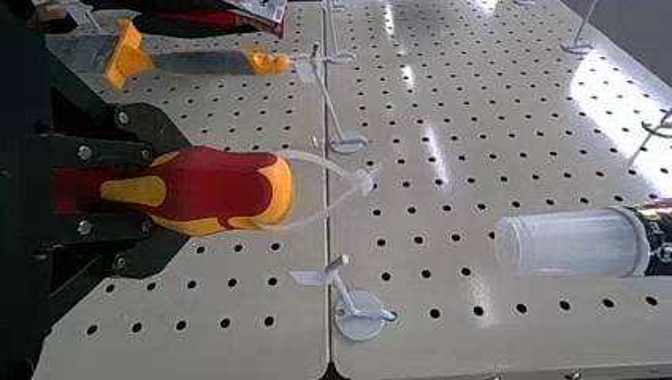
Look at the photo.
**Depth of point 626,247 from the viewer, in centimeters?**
about 14.1 cm

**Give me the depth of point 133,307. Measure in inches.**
about 9.2 in

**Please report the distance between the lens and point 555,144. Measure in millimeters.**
about 330 mm

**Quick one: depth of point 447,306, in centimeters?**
about 22.9 cm

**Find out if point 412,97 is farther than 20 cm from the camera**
yep

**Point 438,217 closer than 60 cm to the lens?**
yep

